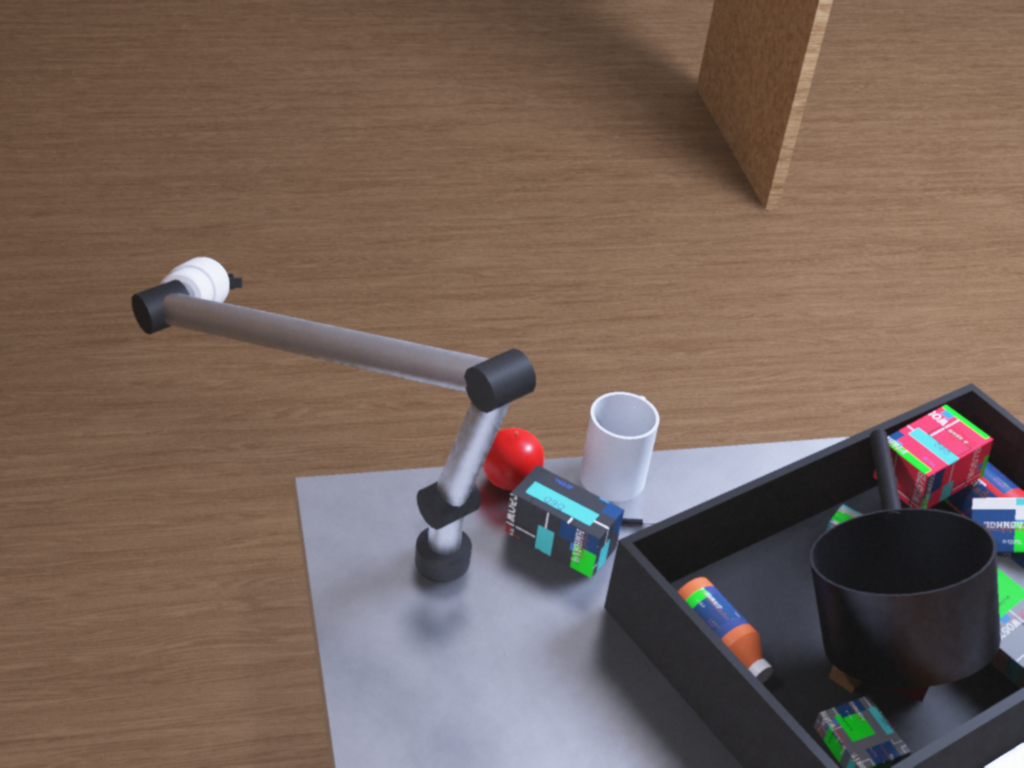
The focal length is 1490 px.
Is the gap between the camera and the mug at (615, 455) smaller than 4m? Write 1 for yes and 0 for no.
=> 1
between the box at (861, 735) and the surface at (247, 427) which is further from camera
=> the surface at (247, 427)
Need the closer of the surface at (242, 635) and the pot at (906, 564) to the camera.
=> the pot at (906, 564)
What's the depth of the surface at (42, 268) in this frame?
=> 3.20m
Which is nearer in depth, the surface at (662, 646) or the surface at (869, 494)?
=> the surface at (662, 646)
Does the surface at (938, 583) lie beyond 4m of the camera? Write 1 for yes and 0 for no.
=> 0
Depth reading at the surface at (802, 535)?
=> 1.92m
